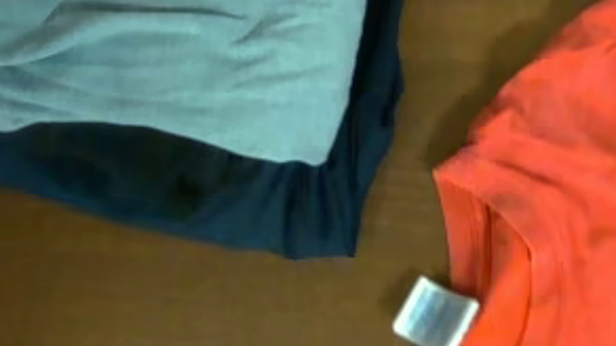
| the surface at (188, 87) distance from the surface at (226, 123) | 1.0 inches |
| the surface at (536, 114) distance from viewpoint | 14.8 inches |
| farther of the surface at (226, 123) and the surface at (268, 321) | the surface at (268, 321) |
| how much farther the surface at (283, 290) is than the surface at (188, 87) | 2.4 inches |
